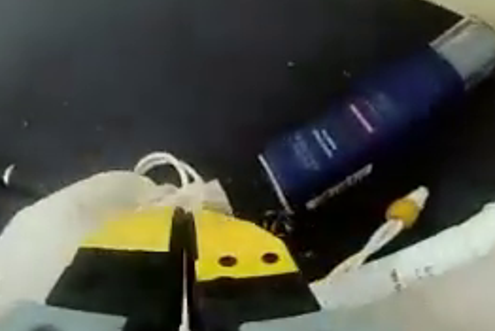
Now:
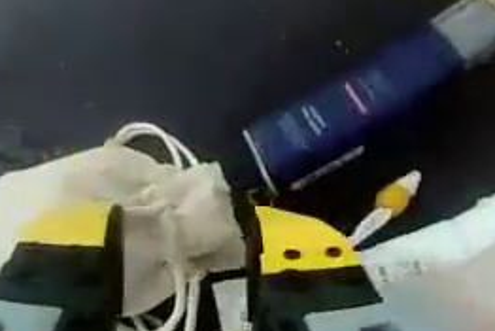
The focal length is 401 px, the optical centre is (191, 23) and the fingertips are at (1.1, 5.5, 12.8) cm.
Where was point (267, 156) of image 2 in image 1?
[282, 178]
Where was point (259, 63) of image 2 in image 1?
[269, 92]
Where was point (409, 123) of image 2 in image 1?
[414, 141]
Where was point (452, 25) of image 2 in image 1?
[451, 47]
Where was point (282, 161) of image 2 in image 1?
[295, 182]
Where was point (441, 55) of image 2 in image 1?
[442, 76]
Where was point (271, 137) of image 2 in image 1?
[284, 160]
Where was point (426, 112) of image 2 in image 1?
[430, 129]
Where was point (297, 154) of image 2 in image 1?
[309, 175]
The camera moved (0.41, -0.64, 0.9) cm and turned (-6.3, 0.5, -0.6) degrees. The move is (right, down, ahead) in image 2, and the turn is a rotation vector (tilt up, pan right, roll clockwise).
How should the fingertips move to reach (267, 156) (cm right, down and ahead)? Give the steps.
Same point in image 1: (282, 178)
Lens distortion: too large to triangulate
Depth by eye ≈ 13.7 cm
Right of the camera ≈ 2.7 cm
Down from the camera ≈ 4.8 cm
Offset = (right, down, depth) − fingertips = (2.7, 4.8, 13.7) − (1.1, 5.5, 12.8) = (1.6, -0.7, 0.9) cm
Between the fingers? maybe
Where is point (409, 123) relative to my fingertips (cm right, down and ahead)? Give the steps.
Same point in image 1: (414, 141)
Lens distortion: too large to triangulate
Depth by eye ≈ 14.2 cm
Right of the camera ≈ 8.9 cm
Down from the camera ≈ 4.1 cm
Offset = (right, down, depth) − fingertips = (8.9, 4.1, 14.2) − (1.1, 5.5, 12.8) = (7.8, -1.4, 1.4) cm
Between the fingers? no
